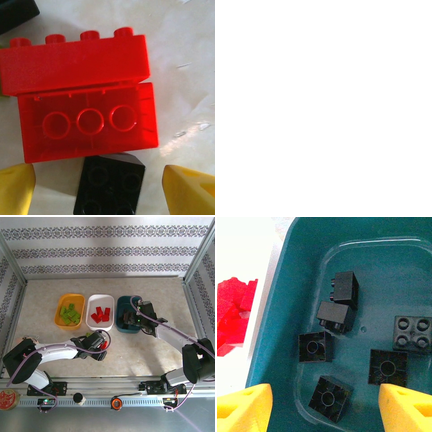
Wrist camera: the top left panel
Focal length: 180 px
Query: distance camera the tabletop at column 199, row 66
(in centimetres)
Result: 11.3
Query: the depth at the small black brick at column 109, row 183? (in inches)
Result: 3.4
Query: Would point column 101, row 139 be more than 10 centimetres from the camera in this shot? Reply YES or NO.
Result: NO
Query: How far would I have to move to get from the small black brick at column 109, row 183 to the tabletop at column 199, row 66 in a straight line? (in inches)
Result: 3.5
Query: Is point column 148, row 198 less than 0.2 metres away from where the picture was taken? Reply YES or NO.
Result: YES
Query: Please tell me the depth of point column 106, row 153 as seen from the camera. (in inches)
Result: 3.3
